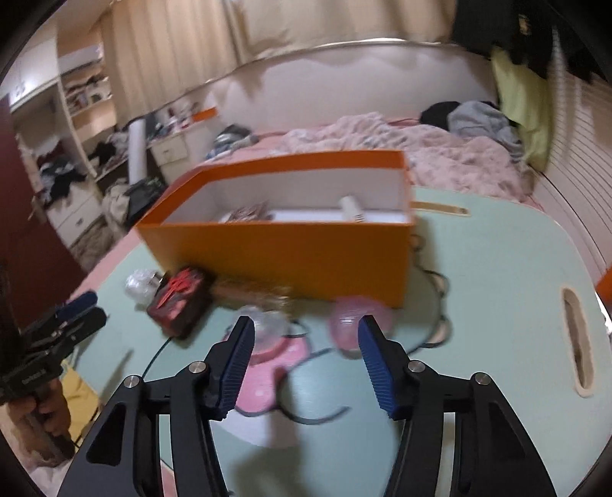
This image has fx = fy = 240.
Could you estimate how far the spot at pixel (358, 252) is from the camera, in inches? roughly 4.8 in
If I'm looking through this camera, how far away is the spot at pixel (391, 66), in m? roughly 0.912 m
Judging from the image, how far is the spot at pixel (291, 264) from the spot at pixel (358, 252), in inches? roughly 1.7 in
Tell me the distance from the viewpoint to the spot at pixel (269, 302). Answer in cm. roughly 15.7 cm
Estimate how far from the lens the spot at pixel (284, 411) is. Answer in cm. roughly 11.3 cm
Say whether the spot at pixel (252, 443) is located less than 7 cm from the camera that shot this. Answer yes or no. no
